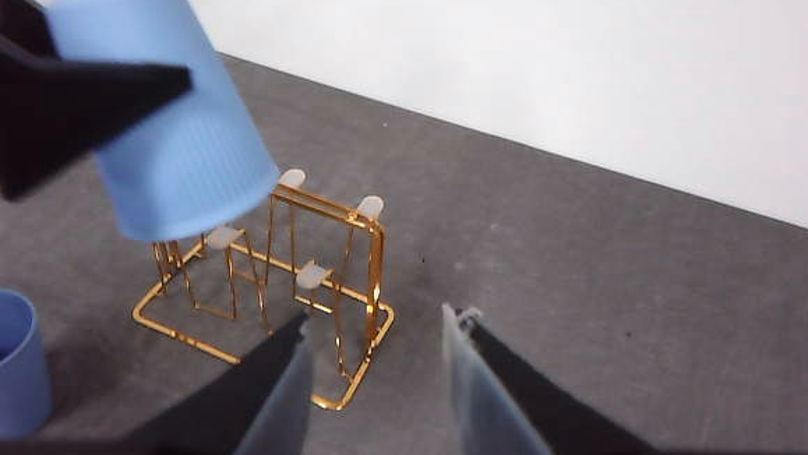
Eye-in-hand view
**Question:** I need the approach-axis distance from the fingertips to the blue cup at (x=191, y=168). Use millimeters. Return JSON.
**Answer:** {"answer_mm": 156}

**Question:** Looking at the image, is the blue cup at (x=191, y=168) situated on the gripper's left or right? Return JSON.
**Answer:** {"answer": "left"}

